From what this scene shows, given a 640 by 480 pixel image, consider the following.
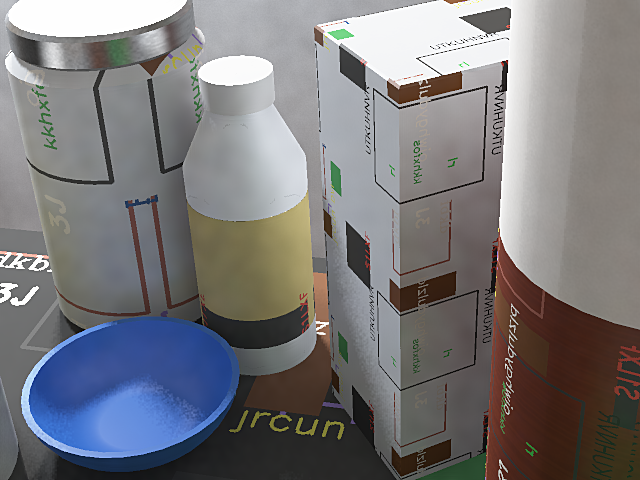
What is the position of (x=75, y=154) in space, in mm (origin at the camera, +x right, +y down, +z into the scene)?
(-103, -36, 432)

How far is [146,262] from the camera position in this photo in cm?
46.1

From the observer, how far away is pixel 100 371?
45.3 centimetres

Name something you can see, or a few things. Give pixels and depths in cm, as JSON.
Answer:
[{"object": "bowl", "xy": [131, 392], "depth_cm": 45.0}]

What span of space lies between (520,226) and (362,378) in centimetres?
17.7

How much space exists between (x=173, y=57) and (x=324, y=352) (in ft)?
0.491

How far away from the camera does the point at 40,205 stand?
1.526ft

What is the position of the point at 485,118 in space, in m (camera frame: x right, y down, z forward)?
(0.053, -0.039, 0.332)

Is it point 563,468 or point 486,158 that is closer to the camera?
point 563,468

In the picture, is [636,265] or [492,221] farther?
[492,221]

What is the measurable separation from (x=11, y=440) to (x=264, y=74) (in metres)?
0.168

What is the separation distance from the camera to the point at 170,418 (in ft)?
1.427

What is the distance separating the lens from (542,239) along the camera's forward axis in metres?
0.237

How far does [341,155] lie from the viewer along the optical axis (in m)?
0.368

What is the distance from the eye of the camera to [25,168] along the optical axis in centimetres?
80.2

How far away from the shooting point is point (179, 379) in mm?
453

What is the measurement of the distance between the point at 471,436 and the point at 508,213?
0.578 ft

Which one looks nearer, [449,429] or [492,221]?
[492,221]
